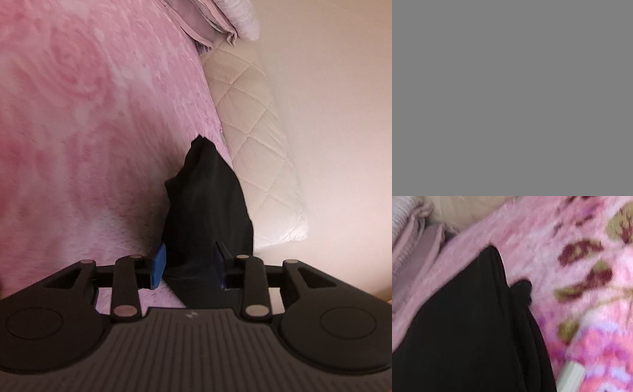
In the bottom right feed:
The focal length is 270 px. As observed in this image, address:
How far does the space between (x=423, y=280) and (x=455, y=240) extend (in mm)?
192

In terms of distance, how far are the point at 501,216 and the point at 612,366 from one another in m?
0.60

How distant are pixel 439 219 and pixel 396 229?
203 mm

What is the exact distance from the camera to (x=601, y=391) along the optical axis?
0.21m

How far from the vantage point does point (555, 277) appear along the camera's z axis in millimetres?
296

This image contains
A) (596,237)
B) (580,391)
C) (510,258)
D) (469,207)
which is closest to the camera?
(580,391)

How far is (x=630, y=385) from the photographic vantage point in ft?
0.72

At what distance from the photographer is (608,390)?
21.0cm

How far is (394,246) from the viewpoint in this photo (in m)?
0.97

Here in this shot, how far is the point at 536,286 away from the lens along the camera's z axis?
0.32 metres

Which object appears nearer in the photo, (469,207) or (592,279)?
(592,279)

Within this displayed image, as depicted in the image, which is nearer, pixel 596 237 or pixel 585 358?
pixel 585 358

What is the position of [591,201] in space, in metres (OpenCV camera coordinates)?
(0.111, -0.136, 0.366)

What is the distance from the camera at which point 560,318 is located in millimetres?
243

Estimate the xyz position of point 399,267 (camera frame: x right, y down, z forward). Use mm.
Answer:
(-438, -115, 1003)

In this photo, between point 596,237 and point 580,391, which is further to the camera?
point 596,237

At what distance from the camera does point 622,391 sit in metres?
0.22

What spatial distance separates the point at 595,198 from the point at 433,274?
64.5cm

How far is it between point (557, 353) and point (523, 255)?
224 millimetres

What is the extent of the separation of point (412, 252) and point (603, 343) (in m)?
0.97

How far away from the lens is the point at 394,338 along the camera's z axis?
29.65 inches

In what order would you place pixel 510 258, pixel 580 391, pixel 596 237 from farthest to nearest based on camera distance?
pixel 510 258
pixel 596 237
pixel 580 391

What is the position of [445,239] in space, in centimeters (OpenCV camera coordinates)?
(-27.5, -23.3, 111.0)
